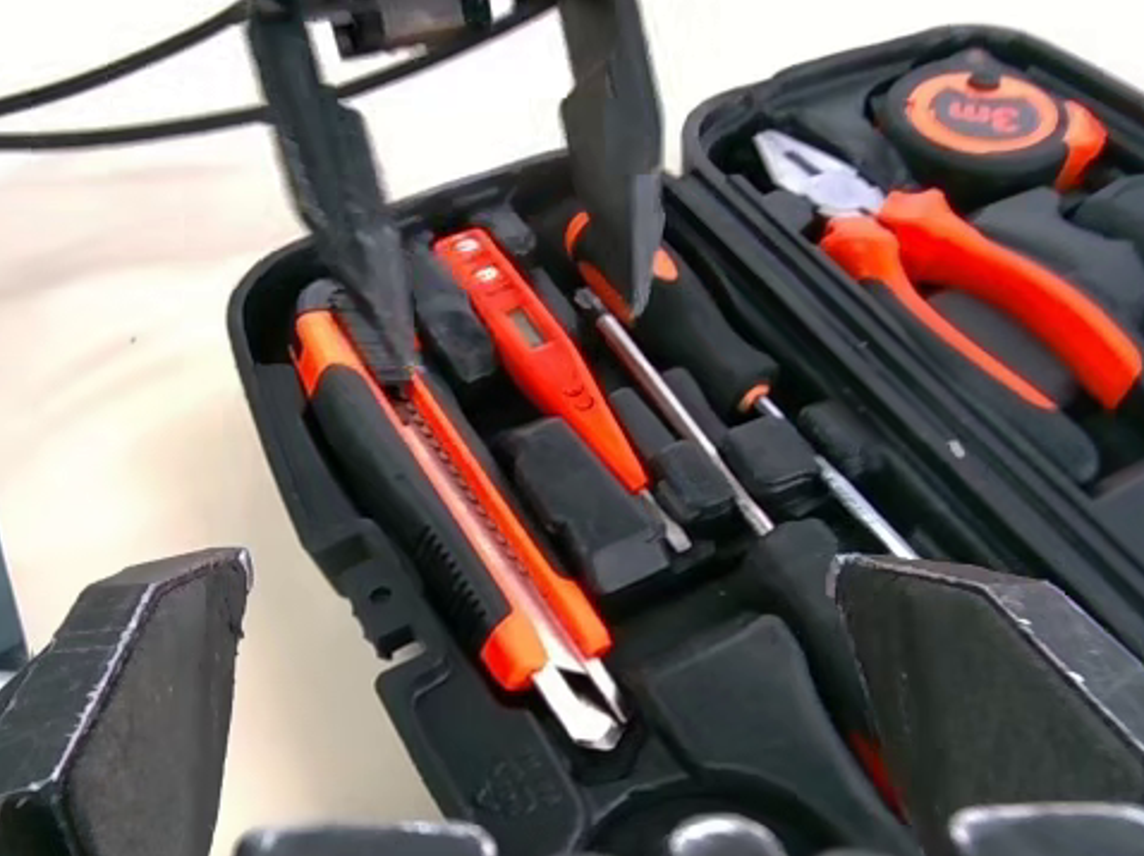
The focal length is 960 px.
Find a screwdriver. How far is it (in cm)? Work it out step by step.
Location: (542, 355)
Edge pixels: (541, 410), (590, 375)
Apparent size = sqrt((590 - 541)^2 + (410 - 375)^2) = 60 px
Physical size ≈ 1.6 cm
Distance from the camera = focal length * physical size / apparent size = 960 * 1.6 / 60 = 25.6 cm
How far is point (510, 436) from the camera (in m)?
0.239
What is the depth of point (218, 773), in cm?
9.1
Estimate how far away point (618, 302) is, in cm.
27.0
